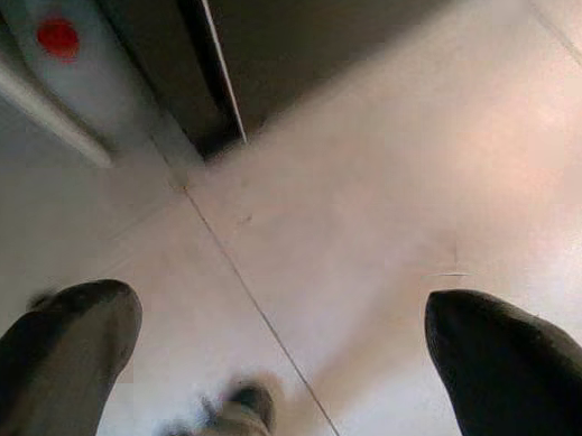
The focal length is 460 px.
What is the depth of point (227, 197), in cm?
67.0
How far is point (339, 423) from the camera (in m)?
0.61
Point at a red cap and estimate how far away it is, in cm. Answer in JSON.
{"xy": [57, 36], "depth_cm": 47.0}
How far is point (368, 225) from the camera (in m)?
0.64
